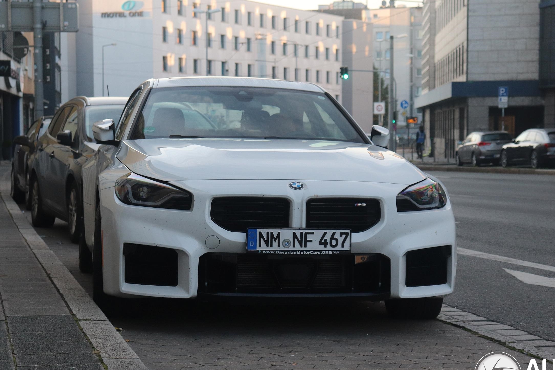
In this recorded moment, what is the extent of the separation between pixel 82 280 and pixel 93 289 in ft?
5.61

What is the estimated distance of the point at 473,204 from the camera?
1632cm

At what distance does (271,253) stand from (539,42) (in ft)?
154

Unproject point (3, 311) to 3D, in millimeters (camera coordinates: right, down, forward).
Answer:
(-1539, 711, 5231)

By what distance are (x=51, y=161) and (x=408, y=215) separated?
6.53 metres

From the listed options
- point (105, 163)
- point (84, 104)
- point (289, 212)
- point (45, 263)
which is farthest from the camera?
point (84, 104)

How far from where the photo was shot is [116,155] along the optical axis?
19.8 ft

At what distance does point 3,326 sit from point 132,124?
2083 mm

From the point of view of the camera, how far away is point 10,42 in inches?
1731

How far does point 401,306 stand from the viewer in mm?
5806

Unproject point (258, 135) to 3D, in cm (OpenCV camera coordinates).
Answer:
(-13, -34, 635)

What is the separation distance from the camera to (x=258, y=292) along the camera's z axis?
5155mm

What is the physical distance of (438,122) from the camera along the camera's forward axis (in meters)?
69.2

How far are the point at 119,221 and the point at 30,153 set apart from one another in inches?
337

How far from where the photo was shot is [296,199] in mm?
5064

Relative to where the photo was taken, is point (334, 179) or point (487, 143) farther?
point (487, 143)

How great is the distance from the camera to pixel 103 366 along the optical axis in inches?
157

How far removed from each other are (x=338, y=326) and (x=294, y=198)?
1032mm

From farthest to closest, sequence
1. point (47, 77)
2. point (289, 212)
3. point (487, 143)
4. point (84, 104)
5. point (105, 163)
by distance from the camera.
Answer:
point (47, 77) > point (487, 143) > point (84, 104) > point (105, 163) > point (289, 212)

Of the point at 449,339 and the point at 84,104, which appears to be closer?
the point at 449,339

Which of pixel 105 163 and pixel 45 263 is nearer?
pixel 105 163

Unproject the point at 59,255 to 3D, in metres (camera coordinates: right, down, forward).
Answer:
(-2.10, 0.68, 9.00)

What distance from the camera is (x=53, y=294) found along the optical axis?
5.80 meters
